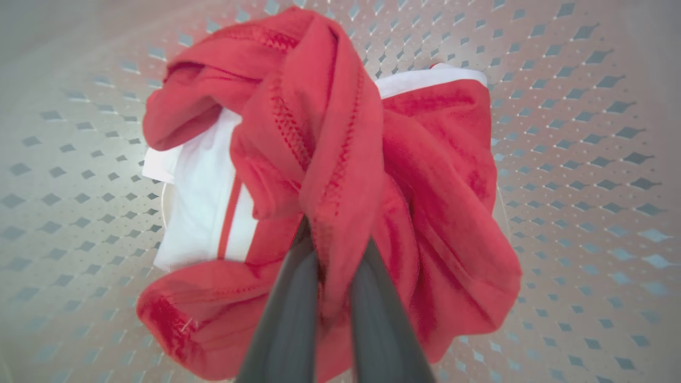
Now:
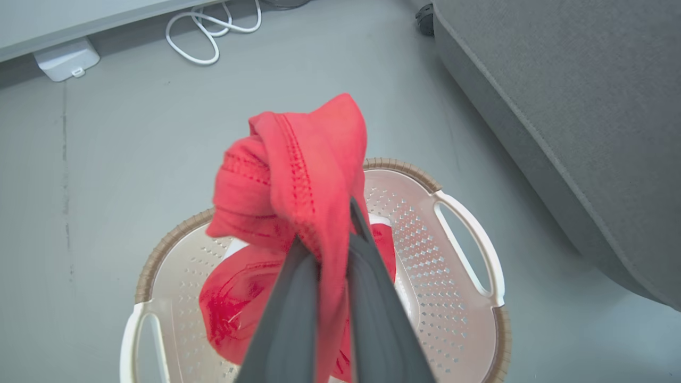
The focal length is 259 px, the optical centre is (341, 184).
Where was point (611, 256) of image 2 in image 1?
out of view
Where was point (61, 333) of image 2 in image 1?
out of view
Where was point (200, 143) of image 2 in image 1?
out of view
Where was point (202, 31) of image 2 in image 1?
out of view
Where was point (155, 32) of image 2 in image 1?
out of view
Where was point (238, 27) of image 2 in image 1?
out of view
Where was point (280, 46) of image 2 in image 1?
out of view
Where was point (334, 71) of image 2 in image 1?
out of view
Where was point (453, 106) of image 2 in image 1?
out of view
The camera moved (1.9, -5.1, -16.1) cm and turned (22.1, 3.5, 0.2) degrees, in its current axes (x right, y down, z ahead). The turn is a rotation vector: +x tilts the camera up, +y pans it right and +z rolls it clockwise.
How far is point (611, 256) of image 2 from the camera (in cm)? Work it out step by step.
Same point in image 1: out of view, so can't triangulate
Depth by eye ≈ 29.8 cm
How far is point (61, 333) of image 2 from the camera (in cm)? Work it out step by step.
Same point in image 1: out of view, so can't triangulate
Depth by eye ≈ 30.9 cm
